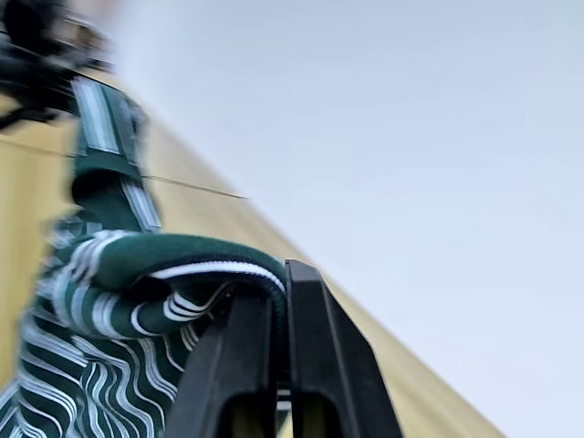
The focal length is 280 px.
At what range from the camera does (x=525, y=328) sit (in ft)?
1.675

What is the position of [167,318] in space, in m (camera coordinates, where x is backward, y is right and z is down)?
(-0.077, -0.034, 0.023)

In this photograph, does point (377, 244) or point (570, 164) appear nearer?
point (570, 164)

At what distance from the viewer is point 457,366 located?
0.585 metres

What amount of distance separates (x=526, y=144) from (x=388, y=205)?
0.899 feet

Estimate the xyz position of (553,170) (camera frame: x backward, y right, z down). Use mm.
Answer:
(-473, 451, -111)

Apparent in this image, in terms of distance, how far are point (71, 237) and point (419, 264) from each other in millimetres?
615

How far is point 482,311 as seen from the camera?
1.815ft

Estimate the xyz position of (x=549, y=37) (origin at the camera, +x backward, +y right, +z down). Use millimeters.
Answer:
(-465, 448, -342)

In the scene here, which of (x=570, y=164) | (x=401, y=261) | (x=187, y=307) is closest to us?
(x=187, y=307)

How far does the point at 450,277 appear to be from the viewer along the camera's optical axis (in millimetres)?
584

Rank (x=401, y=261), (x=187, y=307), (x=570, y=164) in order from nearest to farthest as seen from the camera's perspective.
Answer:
(x=187, y=307), (x=570, y=164), (x=401, y=261)

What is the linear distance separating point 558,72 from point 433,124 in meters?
0.210

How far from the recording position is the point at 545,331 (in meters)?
0.492

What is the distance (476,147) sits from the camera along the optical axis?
21.72 inches

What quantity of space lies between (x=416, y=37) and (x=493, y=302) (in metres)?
0.595

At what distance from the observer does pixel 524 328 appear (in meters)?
0.512

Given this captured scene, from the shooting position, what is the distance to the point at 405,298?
0.645 metres

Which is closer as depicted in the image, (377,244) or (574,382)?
(574,382)

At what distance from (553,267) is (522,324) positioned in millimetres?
117

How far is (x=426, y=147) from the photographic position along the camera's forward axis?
0.620 metres

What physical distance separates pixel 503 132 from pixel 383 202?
0.260 metres

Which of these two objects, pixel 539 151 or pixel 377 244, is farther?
pixel 377 244
